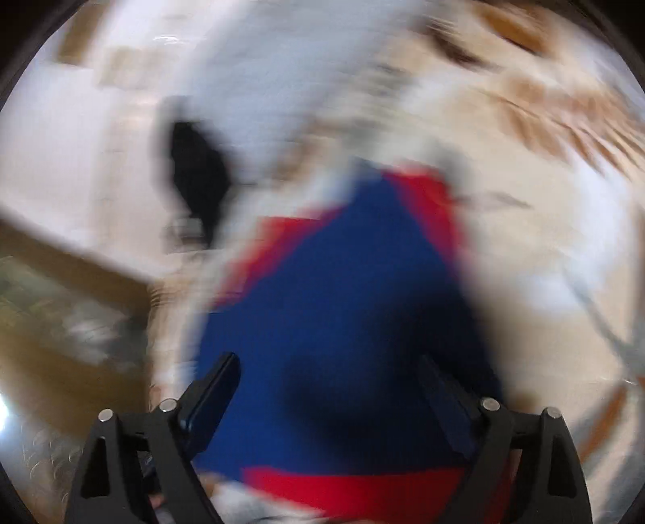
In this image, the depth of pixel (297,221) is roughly 24.4 centimetres.
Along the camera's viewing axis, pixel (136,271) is 113.2 centimetres out.
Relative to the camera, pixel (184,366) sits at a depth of 40.4 centimetres.
